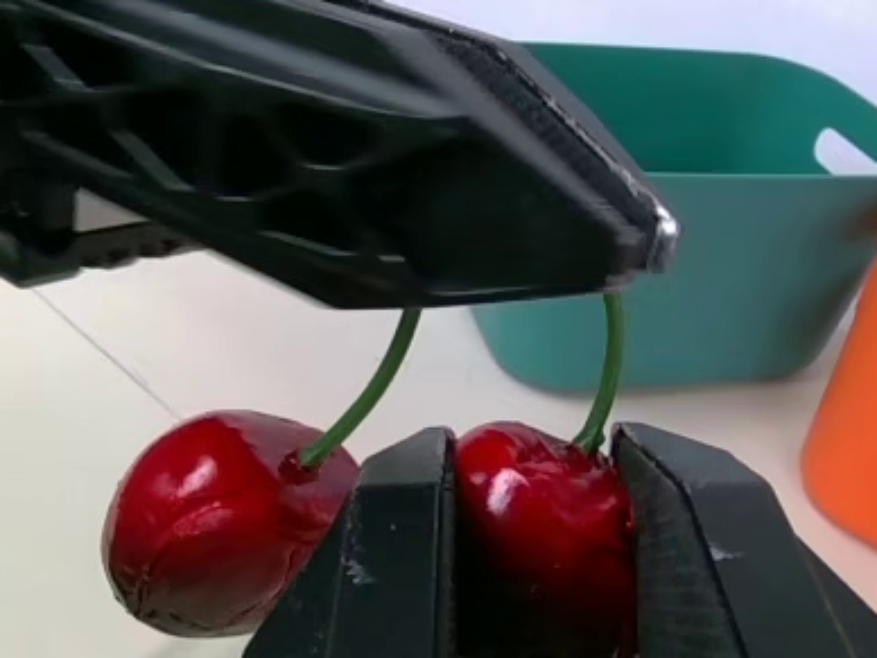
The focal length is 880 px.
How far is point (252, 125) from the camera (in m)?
0.08
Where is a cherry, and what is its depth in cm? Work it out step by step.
Pixel: (220, 516)
Edge pixels: (147, 622), (282, 418)
Size in the image = √((282 − 147)² + (622 − 418)²) = 245 px
Actual size ≈ 2.6 cm
Depth = focal length × actual size ÷ size in the image = 880 × 2.6 ÷ 245 = 9.3 cm
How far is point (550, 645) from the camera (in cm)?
8.5
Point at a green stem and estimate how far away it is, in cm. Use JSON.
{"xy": [326, 439], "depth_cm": 9.8}
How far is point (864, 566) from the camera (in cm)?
44.1
